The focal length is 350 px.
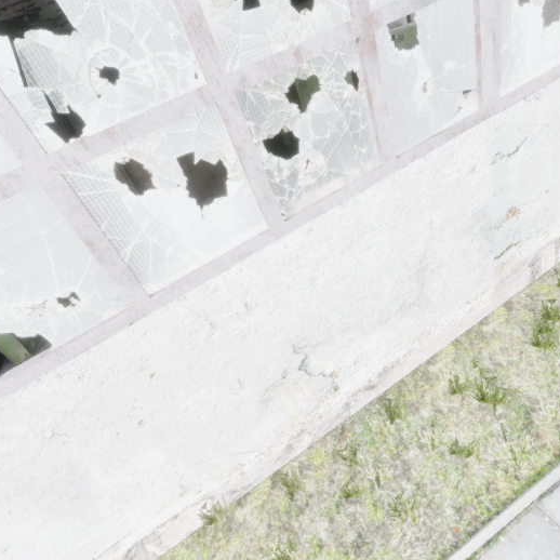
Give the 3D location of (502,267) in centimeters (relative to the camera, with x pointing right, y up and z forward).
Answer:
(303, 17, 470)

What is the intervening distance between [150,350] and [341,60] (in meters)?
11.4

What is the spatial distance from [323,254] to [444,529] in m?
2.81

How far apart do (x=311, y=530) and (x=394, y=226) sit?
10.8 feet

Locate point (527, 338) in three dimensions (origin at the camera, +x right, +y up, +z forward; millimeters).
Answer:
(3201, -766, 4462)

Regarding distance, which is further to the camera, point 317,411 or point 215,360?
point 317,411

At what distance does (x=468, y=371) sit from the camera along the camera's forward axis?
4.09 meters

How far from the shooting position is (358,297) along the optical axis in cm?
375

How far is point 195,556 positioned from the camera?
3.78m

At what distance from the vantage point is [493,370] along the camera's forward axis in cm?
428

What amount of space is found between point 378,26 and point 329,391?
3.62 m

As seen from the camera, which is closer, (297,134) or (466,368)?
(466,368)

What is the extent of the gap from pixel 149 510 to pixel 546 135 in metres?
6.12

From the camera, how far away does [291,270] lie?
325 centimetres

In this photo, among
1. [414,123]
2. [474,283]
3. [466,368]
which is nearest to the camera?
[466,368]

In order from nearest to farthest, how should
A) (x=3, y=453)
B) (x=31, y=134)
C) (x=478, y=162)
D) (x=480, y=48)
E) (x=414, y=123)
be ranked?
1. (x=31, y=134)
2. (x=3, y=453)
3. (x=480, y=48)
4. (x=478, y=162)
5. (x=414, y=123)

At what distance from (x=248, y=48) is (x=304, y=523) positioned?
70.5 feet

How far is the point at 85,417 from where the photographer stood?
114 inches

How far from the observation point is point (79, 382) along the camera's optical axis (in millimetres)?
2767

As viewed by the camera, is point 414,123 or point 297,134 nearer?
point 297,134

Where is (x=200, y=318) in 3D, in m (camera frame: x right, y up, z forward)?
(-0.69, -0.34, 3.02)

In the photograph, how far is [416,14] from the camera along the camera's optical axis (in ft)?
72.8

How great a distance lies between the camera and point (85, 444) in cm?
299
